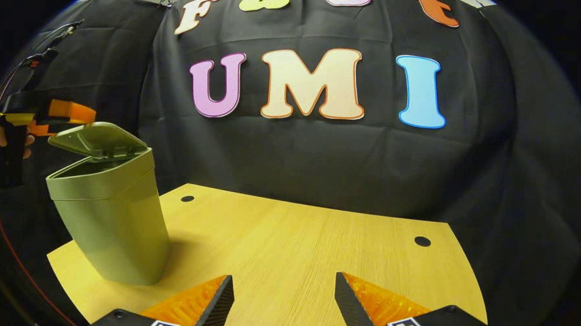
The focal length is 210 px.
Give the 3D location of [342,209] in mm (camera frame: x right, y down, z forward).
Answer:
(166, 163, 654)

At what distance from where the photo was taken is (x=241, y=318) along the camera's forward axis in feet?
0.76

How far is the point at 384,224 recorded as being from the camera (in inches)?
21.31

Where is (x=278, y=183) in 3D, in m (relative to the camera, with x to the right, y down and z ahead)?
(-0.038, 0.074, 0.709)

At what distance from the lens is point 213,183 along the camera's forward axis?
2.668ft

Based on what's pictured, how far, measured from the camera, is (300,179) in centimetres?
68.0

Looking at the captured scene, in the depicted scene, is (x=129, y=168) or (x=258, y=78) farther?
(x=258, y=78)

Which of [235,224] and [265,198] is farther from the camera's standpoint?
[265,198]

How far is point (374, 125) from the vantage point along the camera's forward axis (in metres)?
0.57

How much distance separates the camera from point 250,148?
2.357ft

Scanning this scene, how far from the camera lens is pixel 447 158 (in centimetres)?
50.4

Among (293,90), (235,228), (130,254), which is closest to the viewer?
(130,254)

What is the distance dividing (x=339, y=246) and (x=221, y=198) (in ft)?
1.45

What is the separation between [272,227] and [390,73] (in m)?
0.59

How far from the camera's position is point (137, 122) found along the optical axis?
2.866 feet

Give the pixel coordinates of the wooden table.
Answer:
[292,239]

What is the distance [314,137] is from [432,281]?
52.2 cm

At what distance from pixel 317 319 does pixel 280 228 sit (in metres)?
0.30

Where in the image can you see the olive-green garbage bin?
(108, 220)
